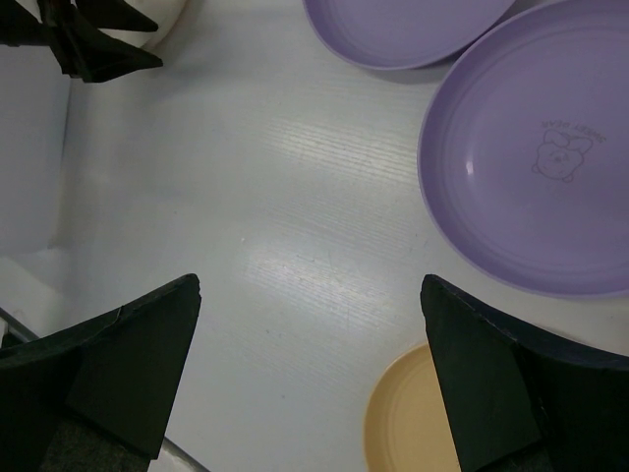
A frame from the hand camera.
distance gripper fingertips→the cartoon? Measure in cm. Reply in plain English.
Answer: I'd put it at 22.6 cm.
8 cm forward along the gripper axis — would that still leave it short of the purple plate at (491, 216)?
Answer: yes
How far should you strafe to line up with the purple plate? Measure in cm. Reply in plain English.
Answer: 13.4 cm right, roughly.
